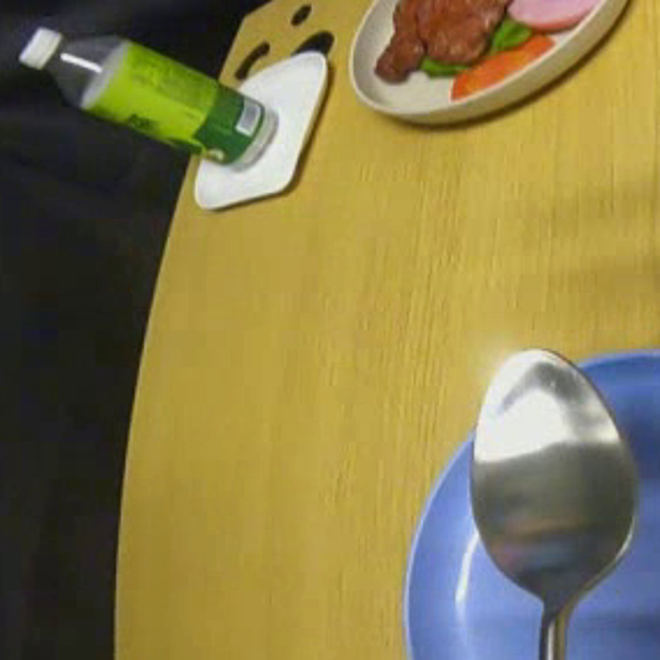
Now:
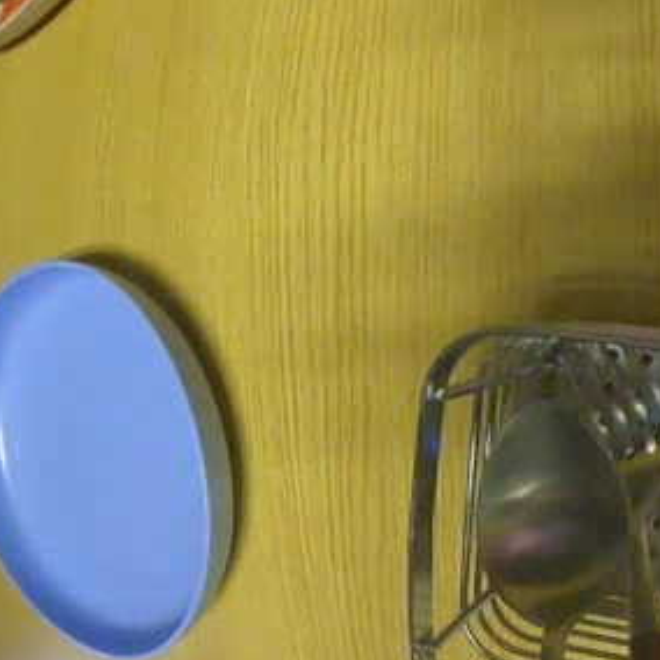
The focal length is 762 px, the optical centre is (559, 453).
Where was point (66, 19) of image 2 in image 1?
[563, 101]
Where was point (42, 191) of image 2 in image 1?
[553, 284]
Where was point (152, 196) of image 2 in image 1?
out of view
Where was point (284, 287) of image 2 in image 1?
out of view
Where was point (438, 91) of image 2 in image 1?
out of view
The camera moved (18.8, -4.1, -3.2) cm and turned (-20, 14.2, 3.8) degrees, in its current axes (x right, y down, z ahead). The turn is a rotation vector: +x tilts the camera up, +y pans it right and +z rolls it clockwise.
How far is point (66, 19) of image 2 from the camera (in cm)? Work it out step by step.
Match in image 1: (563, 101)
Lens distortion: too large to triangulate
Depth by eye ≈ 30.1 cm
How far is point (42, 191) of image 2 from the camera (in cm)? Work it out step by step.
Match in image 1: (553, 284)
Lens distortion: too large to triangulate
Depth by eye ≈ 32.3 cm
